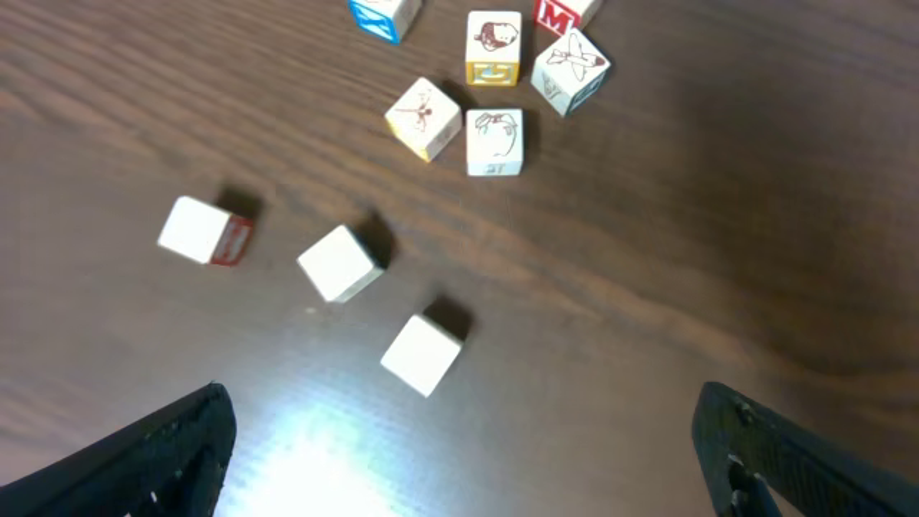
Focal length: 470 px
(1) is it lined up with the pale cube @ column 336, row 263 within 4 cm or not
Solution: No
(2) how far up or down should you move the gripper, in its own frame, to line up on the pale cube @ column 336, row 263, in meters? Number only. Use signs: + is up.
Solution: -0.035
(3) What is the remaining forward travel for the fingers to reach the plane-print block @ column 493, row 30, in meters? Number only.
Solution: 0.216
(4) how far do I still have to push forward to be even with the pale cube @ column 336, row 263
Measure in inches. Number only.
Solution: 6.0
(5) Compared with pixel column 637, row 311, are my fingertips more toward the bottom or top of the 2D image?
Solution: Bottom
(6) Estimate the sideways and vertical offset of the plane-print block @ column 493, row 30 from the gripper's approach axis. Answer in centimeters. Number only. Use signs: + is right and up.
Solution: (+2.0, +7.8)
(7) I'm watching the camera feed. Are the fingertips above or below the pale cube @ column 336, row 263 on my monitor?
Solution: Below
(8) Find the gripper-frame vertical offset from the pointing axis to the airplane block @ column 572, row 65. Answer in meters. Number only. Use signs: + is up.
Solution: +0.061
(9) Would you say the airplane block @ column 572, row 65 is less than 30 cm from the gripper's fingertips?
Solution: Yes
